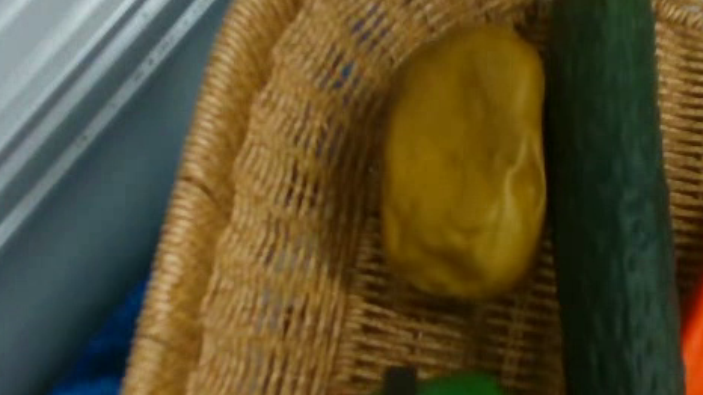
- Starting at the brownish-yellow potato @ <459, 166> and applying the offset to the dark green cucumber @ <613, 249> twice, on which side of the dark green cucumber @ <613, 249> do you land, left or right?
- Right.
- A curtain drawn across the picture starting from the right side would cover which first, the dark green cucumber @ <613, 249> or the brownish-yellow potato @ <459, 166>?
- The dark green cucumber.
